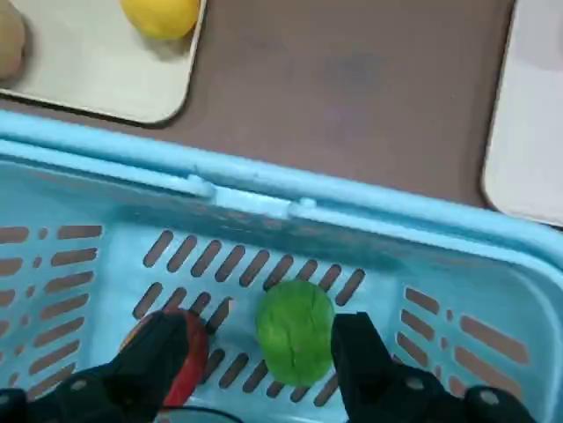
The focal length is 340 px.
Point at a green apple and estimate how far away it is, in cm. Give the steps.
Position in the image: (296, 333)
Endpoints: (295, 280), (295, 387)
Apparent size = 387 − 280 = 107 px
Actual size ≈ 7.7 cm
Depth = focal length × actual size / apparent size = 340 × 7.7 / 107 = 24.5 cm
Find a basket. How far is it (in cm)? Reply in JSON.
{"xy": [264, 183], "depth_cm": 12.8}
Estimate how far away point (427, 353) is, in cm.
23.9
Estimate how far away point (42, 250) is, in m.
0.220
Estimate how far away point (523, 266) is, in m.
0.134
